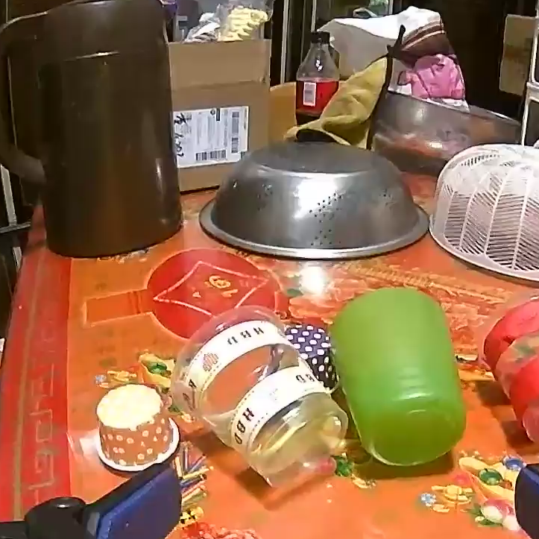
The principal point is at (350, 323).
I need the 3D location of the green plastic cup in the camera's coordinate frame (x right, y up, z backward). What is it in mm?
(24, -19, -267)
